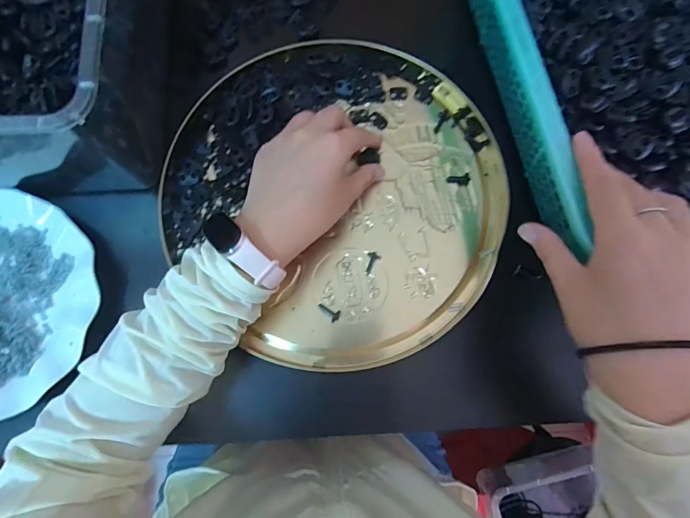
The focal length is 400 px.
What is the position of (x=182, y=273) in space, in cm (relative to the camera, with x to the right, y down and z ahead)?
(-10.7, 0.9, 25.6)

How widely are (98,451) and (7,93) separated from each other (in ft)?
0.905

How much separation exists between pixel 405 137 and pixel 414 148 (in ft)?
0.045

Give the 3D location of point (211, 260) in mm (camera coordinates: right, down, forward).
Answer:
(-88, 1, 258)

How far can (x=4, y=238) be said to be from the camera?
1.110 feet

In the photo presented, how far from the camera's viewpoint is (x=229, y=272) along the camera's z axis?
10.09 inches

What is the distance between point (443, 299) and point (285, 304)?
13.4 cm

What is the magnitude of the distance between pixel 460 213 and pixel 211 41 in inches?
11.58

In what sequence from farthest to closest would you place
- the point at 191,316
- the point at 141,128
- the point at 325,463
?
the point at 325,463
the point at 141,128
the point at 191,316

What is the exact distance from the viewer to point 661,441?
205 mm

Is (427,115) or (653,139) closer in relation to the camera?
(653,139)

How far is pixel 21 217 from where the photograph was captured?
0.334m

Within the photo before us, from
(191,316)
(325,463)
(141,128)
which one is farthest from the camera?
(325,463)

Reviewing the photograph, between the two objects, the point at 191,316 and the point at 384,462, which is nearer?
the point at 191,316

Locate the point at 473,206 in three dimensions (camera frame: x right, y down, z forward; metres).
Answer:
(0.114, -0.047, 0.358)

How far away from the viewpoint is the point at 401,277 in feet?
1.119

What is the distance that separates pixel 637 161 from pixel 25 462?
0.449 m

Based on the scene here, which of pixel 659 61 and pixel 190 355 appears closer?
pixel 190 355

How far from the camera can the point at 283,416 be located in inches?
14.16

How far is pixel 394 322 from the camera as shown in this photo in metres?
0.336

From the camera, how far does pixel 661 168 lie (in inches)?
11.76

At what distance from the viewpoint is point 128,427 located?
238 millimetres

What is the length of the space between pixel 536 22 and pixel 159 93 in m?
0.329
